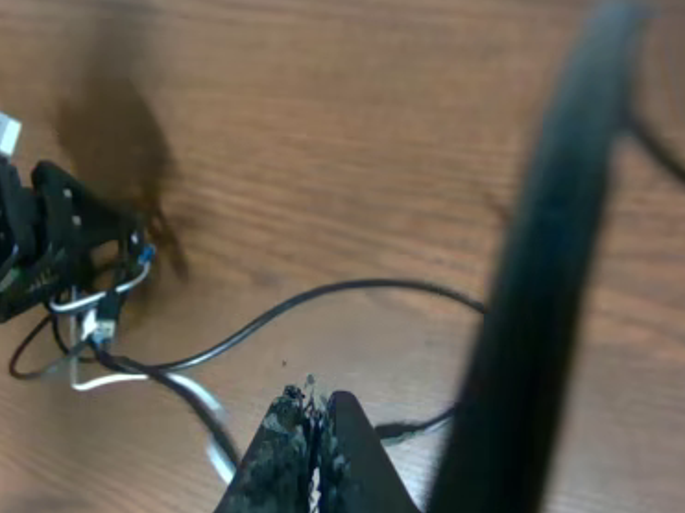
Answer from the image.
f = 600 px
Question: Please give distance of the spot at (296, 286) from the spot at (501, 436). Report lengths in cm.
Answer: 15.7 cm

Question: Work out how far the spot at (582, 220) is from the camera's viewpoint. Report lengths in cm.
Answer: 35.7 cm

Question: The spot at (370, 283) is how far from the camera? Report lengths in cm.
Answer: 39.3 cm

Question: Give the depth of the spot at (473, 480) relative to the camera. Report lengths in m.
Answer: 0.358 m

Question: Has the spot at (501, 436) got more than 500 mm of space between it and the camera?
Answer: No

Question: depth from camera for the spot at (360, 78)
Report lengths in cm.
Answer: 41.4 cm

